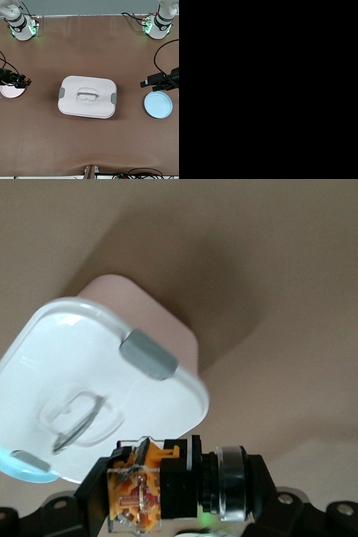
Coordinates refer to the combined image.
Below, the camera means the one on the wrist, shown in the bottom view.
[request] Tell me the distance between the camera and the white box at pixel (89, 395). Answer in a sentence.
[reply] The z-distance from the camera to the white box at pixel (89, 395) is 39.3 cm.
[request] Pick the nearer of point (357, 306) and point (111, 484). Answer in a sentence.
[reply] Measured from the camera, the closer of point (357, 306) and point (111, 484) is point (111, 484).
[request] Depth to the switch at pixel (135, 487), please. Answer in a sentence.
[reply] The switch at pixel (135, 487) is at a depth of 13.4 cm.
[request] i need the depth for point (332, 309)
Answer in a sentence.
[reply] The camera is separated from point (332, 309) by 43.3 cm.
